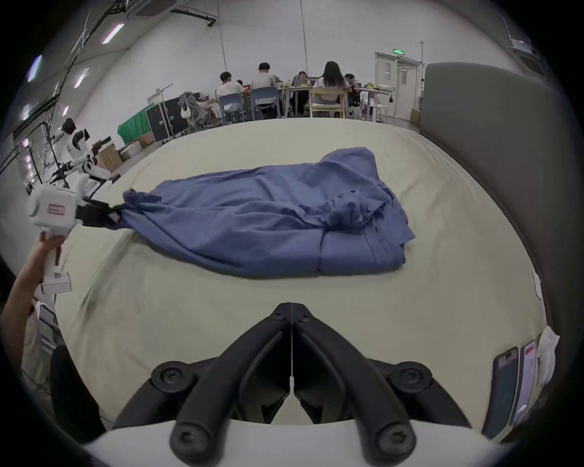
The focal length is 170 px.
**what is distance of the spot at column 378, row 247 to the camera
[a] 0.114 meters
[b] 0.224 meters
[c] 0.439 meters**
[b]

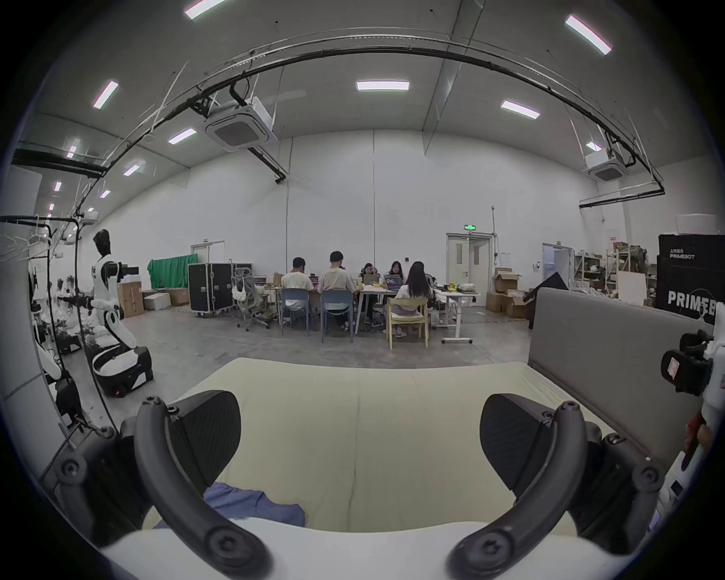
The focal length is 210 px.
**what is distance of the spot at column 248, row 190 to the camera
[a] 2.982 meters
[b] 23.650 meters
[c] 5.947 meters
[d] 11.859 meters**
[c]

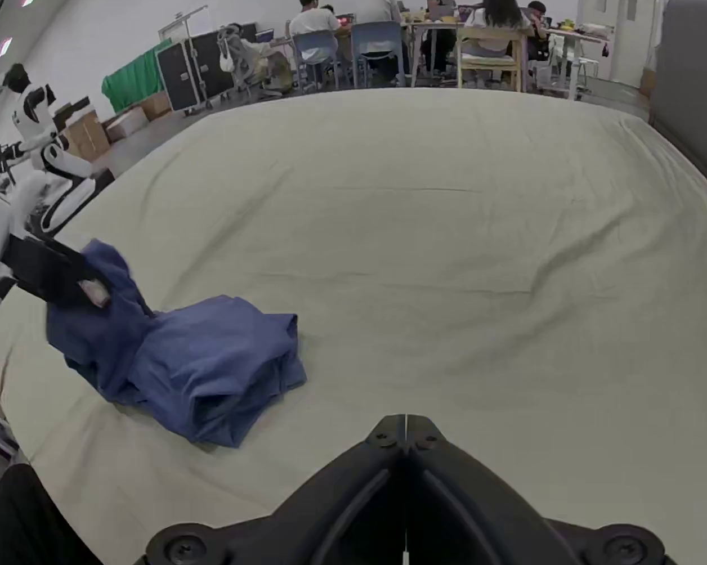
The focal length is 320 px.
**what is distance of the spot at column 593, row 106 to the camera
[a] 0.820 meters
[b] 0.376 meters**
[a]

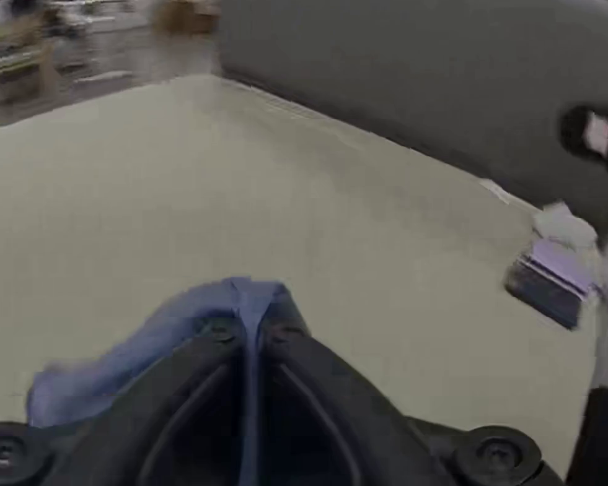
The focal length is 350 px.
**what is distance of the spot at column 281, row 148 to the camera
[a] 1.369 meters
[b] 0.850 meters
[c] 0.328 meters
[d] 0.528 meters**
[b]

